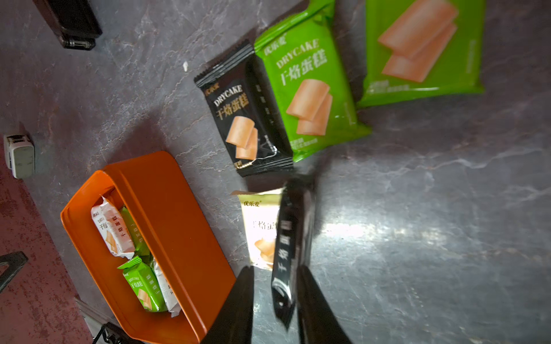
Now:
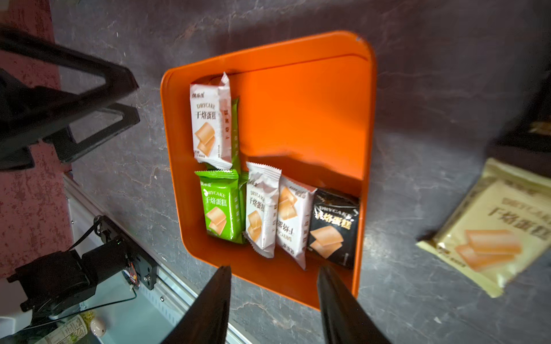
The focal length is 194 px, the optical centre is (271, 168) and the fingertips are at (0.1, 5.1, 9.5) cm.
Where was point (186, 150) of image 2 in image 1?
[107, 253]
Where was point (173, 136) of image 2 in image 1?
[88, 250]
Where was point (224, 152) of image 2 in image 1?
[124, 247]
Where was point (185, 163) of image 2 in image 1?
[108, 264]
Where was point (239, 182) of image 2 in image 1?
[146, 262]
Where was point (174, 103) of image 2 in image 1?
[83, 226]
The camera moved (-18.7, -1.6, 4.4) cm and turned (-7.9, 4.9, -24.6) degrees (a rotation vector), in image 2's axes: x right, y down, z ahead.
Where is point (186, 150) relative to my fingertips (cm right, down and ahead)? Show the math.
In image 1: (107, 253)
Lens distortion: small
Corrected for the turn = (107, 253) rotated by (7.9, -4.9, 24.6) degrees = (65, 147)
Parallax in x = 65 - 186 = -121 px
Pixels from centre = 65 - 271 = -206 px
Depth = (focal length * move right - pixels from centre * move ahead) / parallax = (194 * (-18.7) - (-206) * 4.4) / (-121) = (-3627.8 - (-906.4)) / (-121) = -2721.4 / (-121) = 22.5 cm
Right of the camera = (x - centre x) * depth / focal length = (186 - 271) * 22.5 / 194 = -9.9 cm
Down from the camera = (y - centre y) * depth / focal length = (150 - 168) * 22.5 / 194 = -2.1 cm
Offset = (right, down, depth) - fingertips = (-9.9, -2.1, 22.5) - (0.1, 5.1, 9.5) = (-10.0, -7.2, 13.0) cm
Is that point where the fingertips would close? no
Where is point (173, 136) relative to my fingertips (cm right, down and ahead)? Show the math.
In image 1: (88, 250)
Lens distortion: small
Corrected for the turn = (88, 250) rotated by (7.9, -4.9, 24.6) degrees = (45, 135)
Parallax in x = 45 - 173 = -128 px
Pixels from centre = 45 - 271 = -226 px
Depth = (focal length * move right - pixels from centre * move ahead) / parallax = (194 * (-18.7) - (-226) * 4.4) / (-128) = (-3627.8 - (-994.4)) / (-128) = -2633.4 / (-128) = 20.6 cm
Right of the camera = (x - centre x) * depth / focal length = (173 - 271) * 20.6 / 194 = -10.4 cm
Down from the camera = (y - centre y) * depth / focal length = (136 - 168) * 20.6 / 194 = -3.4 cm
Offset = (right, down, depth) - fingertips = (-10.4, -3.4, 20.6) - (0.1, 5.1, 9.5) = (-10.5, -8.5, 11.1) cm
Is that point where the fingertips would close? no
